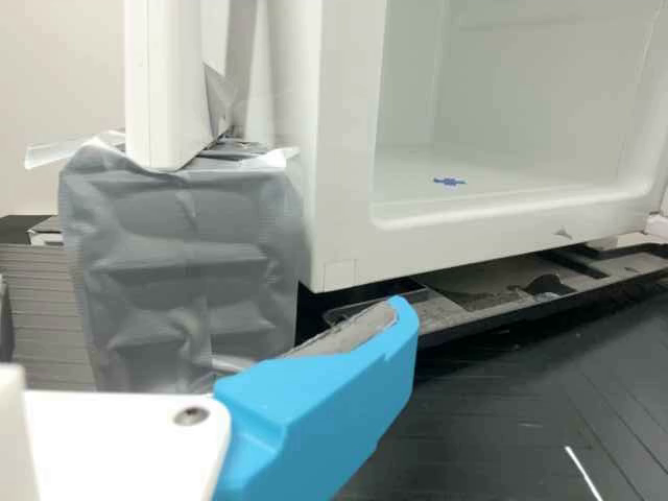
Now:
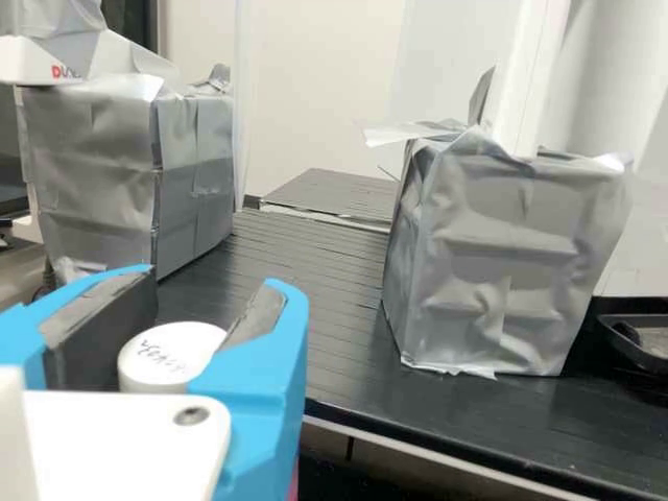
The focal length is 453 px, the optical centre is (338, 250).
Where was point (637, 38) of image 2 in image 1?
[293, 21]
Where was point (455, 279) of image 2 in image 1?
[138, 311]
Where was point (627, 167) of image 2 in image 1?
[292, 160]
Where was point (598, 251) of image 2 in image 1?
[287, 251]
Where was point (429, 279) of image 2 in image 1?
[104, 317]
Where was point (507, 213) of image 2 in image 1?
[173, 229]
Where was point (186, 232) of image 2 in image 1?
out of view
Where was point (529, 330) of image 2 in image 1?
[244, 345]
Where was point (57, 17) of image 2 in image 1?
out of view
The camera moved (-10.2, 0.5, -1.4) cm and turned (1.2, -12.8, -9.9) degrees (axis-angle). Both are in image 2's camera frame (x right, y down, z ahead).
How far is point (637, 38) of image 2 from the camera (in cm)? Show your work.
In image 1: (293, 21)
Lens distortion: small
Corrected for the turn = (293, 21) rotated by (-1.2, 12.8, 9.9) degrees = (434, 34)
Disparity in x = 434 - 637 = -203 px
Pixels from centre = 434 - 338 = 96 px
Depth = (focal length * move right - pixels from centre * move ahead) / disparity = (453 * (-10.2) - 96 * (-1.4)) / (-203) = (-4620.6 - (-134.4)) / (-203) = -4486.2 / (-203) = 22.1 cm
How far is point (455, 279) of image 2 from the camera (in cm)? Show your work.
In image 1: (138, 311)
Lens distortion: small
Corrected for the turn = (138, 311) rotated by (-1.2, 12.8, 9.9) degrees = (241, 291)
Disparity in x = 241 - 455 = -214 px
Pixels from centre = 241 - 338 = -97 px
Depth = (focal length * move right - pixels from centre * move ahead) / disparity = (453 * (-10.2) - (-97) * (-1.4)) / (-214) = (-4620.6 - 135.8) / (-214) = -4756.4 / (-214) = 22.2 cm
